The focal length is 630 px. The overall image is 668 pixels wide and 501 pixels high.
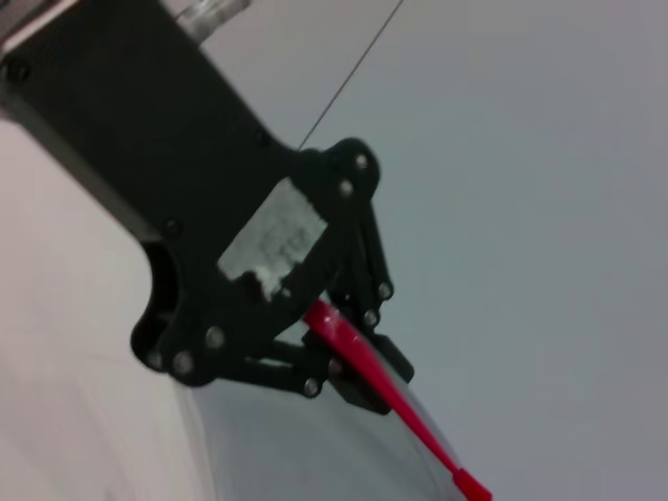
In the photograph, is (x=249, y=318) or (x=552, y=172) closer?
(x=249, y=318)

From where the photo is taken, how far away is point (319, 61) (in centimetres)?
49.3

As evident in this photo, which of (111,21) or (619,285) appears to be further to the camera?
(619,285)

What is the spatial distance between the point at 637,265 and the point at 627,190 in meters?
0.041

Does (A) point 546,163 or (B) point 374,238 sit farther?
(A) point 546,163

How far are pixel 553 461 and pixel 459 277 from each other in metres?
0.118

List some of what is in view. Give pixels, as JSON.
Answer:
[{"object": "bag", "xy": [304, 450]}, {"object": "zipper", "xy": [418, 430]}]

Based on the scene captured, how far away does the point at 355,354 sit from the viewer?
0.184 metres

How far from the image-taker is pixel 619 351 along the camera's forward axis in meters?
0.326

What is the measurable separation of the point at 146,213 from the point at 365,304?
73 mm

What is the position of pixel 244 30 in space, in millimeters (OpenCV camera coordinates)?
(-85, -195, 560)

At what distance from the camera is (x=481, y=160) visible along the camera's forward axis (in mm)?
399

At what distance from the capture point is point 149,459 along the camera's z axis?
0.420 m

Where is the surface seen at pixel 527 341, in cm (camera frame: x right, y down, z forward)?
(10.6, 5.1, 36.0)

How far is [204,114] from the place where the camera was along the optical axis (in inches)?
6.05

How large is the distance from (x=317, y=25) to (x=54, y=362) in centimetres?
31.8

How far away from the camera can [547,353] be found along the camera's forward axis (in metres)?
0.352

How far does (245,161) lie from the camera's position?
0.527 feet
